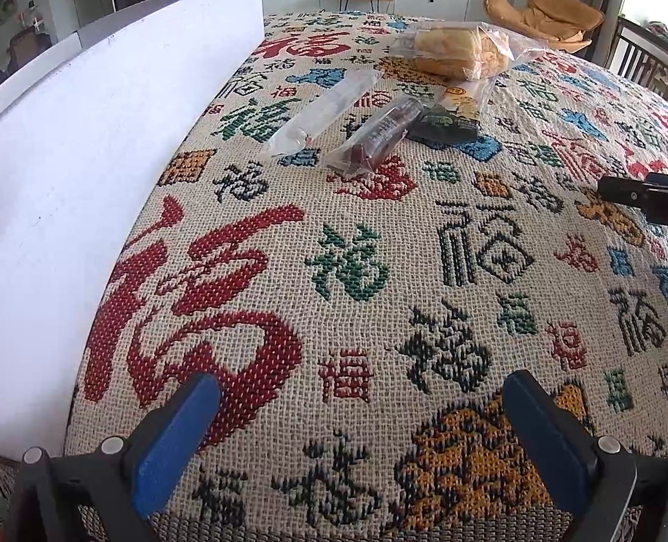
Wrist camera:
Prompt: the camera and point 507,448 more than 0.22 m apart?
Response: No.

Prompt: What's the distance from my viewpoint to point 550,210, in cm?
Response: About 16.5 cm.

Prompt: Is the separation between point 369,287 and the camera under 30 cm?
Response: Yes.

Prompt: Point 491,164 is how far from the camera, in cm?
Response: About 19.0 cm.

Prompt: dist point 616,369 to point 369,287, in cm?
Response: About 12.3 cm.

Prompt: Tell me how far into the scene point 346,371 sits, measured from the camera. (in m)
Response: About 0.118 m.

